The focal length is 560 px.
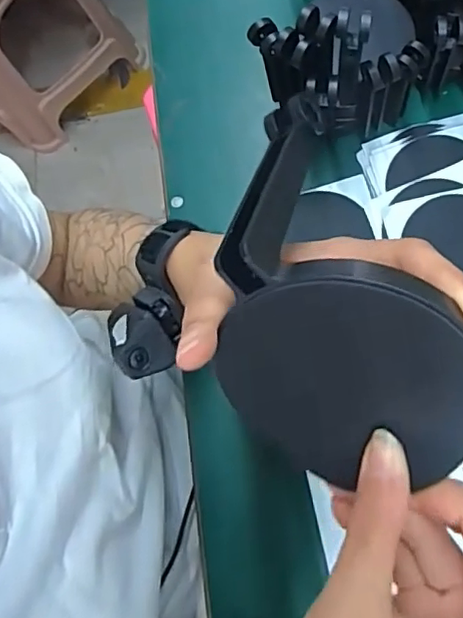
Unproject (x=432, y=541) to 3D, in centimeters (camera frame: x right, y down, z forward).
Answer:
(7.8, 8.1, 23.6)

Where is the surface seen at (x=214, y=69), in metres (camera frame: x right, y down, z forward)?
(-0.018, -0.233, 0.511)

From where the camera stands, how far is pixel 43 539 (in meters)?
0.296

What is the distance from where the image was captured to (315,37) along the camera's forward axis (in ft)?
1.101

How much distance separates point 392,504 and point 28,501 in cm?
16.0

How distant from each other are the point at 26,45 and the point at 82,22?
15.7 centimetres

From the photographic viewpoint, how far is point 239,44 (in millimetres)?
513

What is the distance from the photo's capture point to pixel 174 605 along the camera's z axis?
51.0 centimetres

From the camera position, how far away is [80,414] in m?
0.330

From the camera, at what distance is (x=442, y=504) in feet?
0.699

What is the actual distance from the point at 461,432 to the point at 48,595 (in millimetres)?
183

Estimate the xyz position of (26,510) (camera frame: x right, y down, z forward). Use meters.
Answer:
(-0.083, 0.076, 0.291)

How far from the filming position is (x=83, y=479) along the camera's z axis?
1.063ft

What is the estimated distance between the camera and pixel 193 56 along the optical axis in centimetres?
52.1

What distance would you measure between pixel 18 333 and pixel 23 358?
1.4 centimetres

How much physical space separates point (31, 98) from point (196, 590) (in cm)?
103.4

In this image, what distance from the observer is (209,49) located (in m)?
0.521
